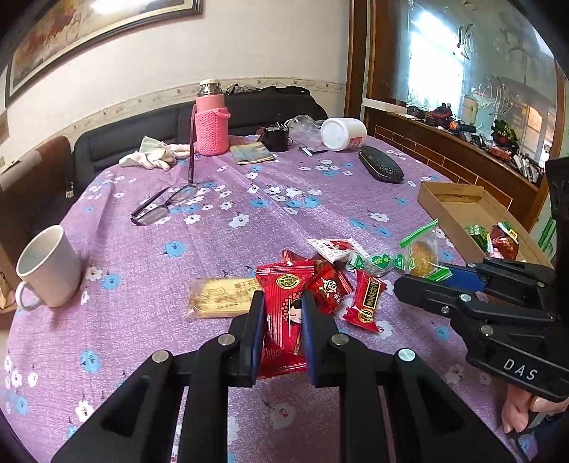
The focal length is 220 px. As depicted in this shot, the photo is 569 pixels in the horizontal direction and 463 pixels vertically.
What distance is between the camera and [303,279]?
0.395 ft

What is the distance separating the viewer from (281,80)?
1376mm

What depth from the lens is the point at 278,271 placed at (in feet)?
0.419

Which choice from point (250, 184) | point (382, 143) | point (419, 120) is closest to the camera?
point (250, 184)

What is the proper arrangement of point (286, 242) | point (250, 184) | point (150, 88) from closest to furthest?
point (286, 242)
point (250, 184)
point (150, 88)

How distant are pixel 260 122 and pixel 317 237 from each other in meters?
1.339

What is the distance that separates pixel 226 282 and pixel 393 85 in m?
1.726

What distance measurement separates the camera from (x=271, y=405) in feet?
0.381

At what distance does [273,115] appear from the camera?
4.352 feet

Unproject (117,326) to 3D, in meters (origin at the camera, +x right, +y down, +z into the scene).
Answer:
(-0.150, 0.079, 0.146)

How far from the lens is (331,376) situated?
6.5cm

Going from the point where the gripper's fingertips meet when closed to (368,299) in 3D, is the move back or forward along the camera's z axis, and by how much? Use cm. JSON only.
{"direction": "forward", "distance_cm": 3.5}

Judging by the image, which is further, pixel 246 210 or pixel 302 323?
pixel 246 210

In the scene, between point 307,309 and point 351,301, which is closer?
point 307,309

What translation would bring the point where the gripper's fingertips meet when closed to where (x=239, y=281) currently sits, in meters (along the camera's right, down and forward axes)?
(-0.038, 0.002, 0.058)

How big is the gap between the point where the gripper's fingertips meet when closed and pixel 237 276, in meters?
0.086

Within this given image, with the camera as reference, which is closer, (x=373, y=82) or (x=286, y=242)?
(x=286, y=242)

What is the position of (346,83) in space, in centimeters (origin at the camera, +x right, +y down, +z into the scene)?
(49.9, -121.6, 134.2)

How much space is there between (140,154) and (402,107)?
1458 millimetres

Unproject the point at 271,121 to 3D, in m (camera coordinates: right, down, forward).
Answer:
(-0.081, -0.801, 1.334)

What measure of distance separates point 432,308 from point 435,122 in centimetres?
123.7

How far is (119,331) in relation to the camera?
0.466ft

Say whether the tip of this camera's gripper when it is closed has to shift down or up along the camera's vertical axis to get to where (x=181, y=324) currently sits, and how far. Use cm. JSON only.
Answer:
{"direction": "down", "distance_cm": 3.6}

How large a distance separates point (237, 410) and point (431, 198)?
1.213 feet

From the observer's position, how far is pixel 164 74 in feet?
3.395

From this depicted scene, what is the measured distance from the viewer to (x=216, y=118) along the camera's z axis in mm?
420

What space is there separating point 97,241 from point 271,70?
1697 mm
